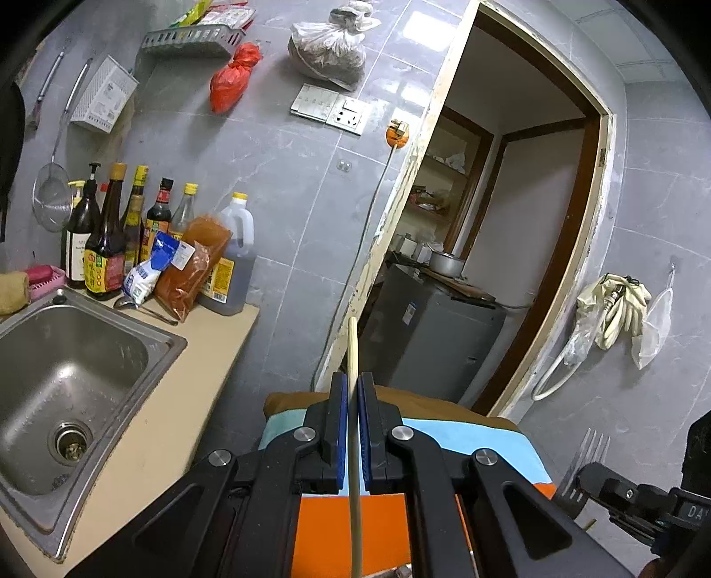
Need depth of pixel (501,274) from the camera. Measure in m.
1.382 m

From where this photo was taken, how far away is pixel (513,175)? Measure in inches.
55.1 in

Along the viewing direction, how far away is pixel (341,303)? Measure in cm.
67.5 cm

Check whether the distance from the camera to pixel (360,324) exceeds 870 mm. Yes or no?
yes

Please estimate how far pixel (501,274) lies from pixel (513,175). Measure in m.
0.709 m

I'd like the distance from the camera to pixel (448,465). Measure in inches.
2.7 in

